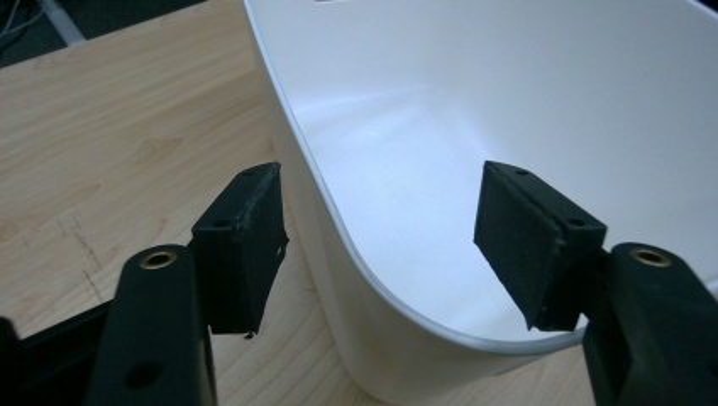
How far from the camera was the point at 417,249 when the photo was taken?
24.0 cm

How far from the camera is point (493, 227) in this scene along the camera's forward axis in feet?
0.328

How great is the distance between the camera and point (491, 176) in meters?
0.099

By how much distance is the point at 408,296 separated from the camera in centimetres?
22.2

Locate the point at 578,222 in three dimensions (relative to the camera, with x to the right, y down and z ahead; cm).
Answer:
(4.5, 0.4, 7.6)

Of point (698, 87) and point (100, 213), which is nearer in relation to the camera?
point (698, 87)

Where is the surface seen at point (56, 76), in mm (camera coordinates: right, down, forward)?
(-263, -110, 317)

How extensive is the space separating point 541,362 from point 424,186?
0.131 metres

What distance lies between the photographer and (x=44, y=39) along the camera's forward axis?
135.7 centimetres

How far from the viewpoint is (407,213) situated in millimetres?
254

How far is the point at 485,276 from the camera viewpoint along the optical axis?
0.232 meters

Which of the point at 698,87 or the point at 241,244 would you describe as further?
the point at 698,87

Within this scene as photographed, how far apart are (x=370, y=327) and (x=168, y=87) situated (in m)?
0.309

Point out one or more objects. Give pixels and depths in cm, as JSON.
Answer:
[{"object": "white bin", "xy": [508, 102], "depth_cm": 27.0}]

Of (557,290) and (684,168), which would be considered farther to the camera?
(684,168)

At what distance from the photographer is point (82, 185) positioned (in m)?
0.255

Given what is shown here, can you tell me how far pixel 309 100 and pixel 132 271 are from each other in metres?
0.248

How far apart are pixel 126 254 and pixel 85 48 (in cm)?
24.0
